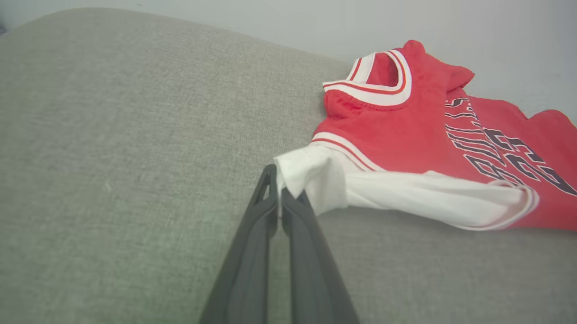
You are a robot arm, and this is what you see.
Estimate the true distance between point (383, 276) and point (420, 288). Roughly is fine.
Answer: Point (420, 288) lies at a distance from point (383, 276) of about 0.02 metres.
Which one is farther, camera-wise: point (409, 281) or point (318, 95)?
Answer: Comparing point (318, 95) and point (409, 281), the more distant object is point (318, 95).
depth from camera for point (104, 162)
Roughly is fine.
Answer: The range from the camera to point (104, 162) is 0.14 metres.
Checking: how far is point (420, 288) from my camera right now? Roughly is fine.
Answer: In this image, the depth of point (420, 288) is roughly 0.13 metres.
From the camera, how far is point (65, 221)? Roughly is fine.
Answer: The picture puts point (65, 221) at a depth of 0.11 metres.
